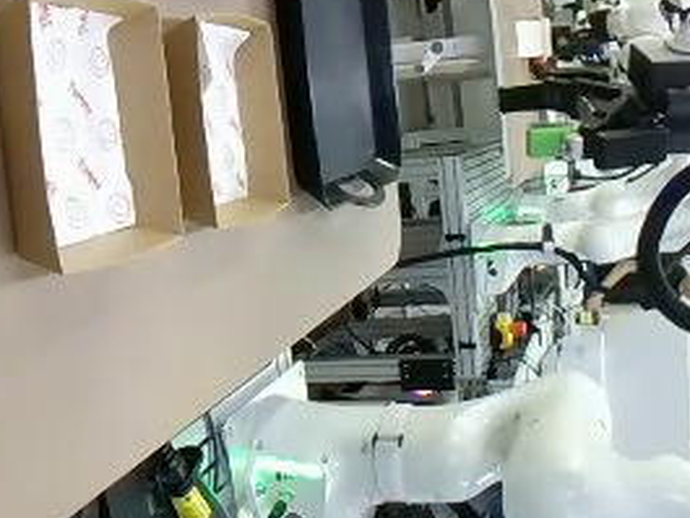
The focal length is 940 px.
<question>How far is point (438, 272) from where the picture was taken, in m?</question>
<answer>2.639m.</answer>
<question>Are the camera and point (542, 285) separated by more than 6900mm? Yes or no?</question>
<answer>No.</answer>
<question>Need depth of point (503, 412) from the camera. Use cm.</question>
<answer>100.9cm.</answer>
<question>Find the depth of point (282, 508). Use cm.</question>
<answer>103.0cm.</answer>
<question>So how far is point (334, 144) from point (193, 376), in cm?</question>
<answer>36.1cm.</answer>
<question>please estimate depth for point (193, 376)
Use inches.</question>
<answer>24.9in.</answer>
